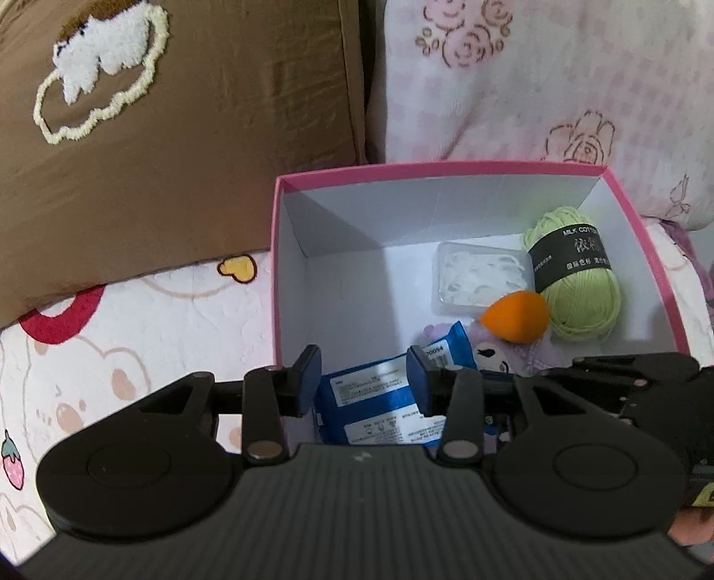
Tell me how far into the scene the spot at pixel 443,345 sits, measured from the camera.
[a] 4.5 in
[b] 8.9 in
b
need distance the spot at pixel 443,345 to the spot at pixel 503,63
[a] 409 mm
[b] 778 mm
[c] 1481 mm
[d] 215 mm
d
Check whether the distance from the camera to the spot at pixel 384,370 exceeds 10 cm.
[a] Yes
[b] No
a
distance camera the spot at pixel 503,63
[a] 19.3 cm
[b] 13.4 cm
a
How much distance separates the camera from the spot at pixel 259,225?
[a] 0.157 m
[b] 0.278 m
b
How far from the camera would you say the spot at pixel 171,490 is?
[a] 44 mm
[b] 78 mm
a
